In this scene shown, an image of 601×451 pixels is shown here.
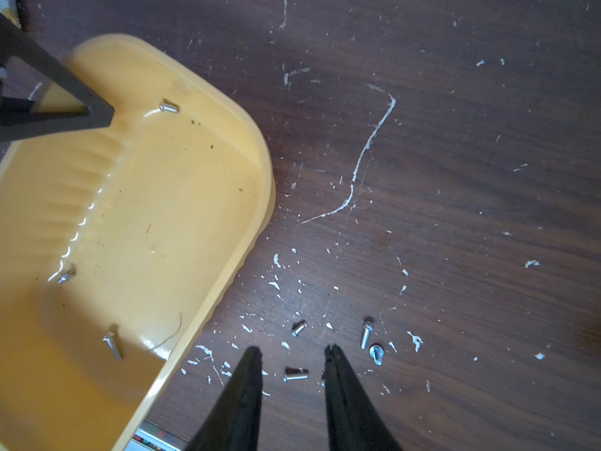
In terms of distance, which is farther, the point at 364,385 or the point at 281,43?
the point at 364,385

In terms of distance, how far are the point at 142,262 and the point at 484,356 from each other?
12.25 inches

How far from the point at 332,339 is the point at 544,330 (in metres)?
0.168

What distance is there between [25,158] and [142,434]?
29.6 centimetres

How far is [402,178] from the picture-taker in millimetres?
212

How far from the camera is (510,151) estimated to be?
200 millimetres

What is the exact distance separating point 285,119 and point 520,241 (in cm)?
20.9

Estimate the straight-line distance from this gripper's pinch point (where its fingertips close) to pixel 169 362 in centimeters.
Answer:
9.2

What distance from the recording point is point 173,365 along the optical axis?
0.147 m

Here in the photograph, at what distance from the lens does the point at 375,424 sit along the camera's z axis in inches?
2.46

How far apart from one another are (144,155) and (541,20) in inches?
12.76

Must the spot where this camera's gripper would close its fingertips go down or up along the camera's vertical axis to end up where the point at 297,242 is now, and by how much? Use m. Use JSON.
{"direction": "up", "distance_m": 0.035}

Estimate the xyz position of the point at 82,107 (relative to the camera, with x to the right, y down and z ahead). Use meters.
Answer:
(-0.137, -0.069, 0.151)

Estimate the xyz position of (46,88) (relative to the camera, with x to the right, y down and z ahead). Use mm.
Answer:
(-143, -72, 134)

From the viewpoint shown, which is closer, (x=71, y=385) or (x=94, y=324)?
(x=71, y=385)

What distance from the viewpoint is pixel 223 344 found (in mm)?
254

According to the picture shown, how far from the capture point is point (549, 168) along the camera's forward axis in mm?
198

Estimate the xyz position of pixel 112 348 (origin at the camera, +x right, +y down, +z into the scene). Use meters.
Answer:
(-0.179, 0.109, 0.233)

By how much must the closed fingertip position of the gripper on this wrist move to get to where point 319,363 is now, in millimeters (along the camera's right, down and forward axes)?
(22, 72, 147)

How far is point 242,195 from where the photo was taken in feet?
0.720

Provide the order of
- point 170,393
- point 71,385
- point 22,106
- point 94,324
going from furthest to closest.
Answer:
point 170,393 → point 94,324 → point 71,385 → point 22,106

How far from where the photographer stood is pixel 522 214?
20.4cm

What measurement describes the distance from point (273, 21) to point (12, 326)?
325 mm

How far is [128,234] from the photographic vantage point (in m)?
0.229

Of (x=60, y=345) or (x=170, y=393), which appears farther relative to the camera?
(x=170, y=393)

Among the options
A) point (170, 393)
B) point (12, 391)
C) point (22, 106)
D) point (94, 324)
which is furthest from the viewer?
point (170, 393)

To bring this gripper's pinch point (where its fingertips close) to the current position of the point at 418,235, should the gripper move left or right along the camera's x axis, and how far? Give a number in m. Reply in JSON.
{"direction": "right", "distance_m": 0.102}
